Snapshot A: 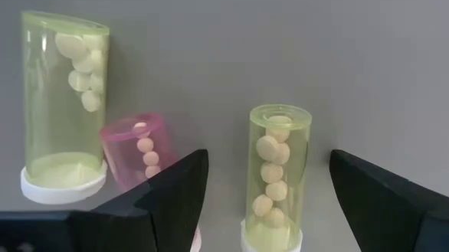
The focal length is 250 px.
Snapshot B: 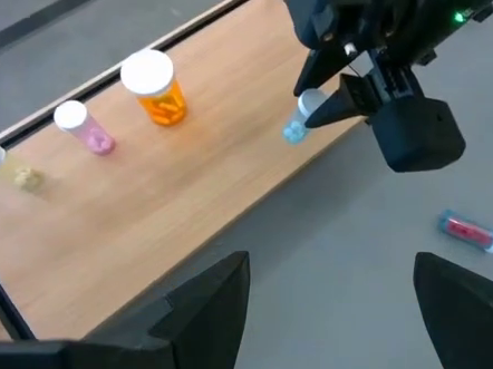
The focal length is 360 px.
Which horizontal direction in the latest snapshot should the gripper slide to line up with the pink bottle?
left
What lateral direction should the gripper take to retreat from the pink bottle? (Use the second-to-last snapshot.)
right
